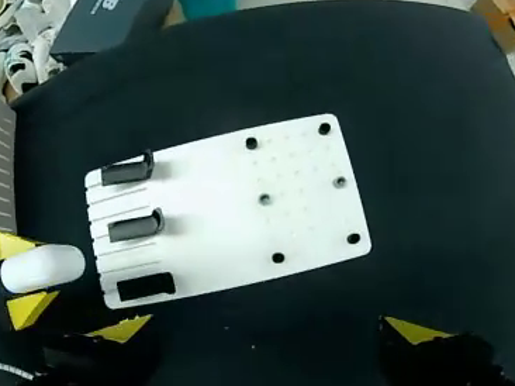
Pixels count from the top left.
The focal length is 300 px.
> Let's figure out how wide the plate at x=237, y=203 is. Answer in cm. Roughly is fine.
Approximately 16 cm.
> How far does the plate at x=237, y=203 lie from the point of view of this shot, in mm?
Approximately 302 mm.
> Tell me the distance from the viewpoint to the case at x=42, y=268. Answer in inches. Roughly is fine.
Approximately 5 in.
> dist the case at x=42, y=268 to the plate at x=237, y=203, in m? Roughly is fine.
Approximately 0.20 m.
